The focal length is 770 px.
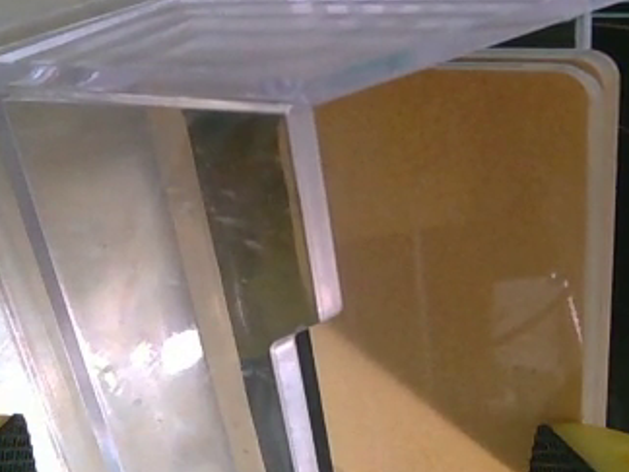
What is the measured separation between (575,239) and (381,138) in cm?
2.3

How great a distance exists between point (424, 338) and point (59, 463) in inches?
2.33

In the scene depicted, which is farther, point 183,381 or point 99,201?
point 183,381

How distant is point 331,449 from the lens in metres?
0.114

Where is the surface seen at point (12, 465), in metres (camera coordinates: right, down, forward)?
(-0.035, 0.026, 0.089)

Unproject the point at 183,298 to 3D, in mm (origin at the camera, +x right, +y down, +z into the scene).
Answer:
(-21, 10, 121)

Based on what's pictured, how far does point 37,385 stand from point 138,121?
4.0cm

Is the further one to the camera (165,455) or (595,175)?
(165,455)

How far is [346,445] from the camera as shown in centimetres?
11.2

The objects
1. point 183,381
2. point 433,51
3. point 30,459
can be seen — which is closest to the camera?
point 433,51

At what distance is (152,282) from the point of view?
4.56 inches

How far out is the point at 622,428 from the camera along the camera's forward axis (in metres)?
0.116

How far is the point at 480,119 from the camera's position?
77 millimetres

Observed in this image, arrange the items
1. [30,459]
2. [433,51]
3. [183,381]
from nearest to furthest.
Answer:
[433,51]
[30,459]
[183,381]

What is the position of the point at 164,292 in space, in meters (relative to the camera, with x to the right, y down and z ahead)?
(-0.023, 0.009, 0.118)

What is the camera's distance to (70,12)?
0.094m

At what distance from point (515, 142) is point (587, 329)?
0.077ft

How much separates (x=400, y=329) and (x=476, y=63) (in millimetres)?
36

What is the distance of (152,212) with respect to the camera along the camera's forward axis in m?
0.112

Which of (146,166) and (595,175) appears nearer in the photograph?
(595,175)

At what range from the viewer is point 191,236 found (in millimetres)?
116

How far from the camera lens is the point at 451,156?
0.081m

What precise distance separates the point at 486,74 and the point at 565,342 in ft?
0.106
